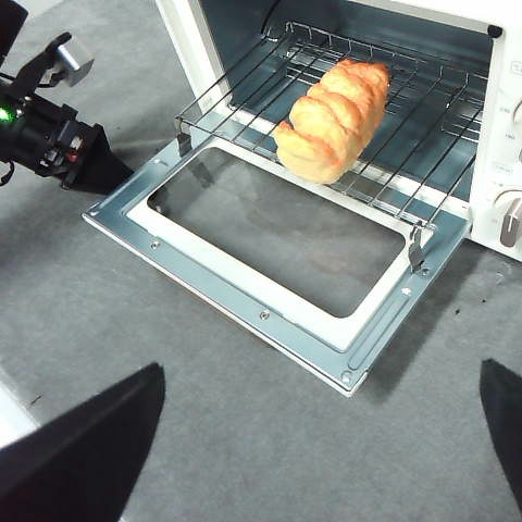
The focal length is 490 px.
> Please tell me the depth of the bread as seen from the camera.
35 centimetres
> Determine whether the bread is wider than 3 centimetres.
yep
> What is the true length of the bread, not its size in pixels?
11 centimetres
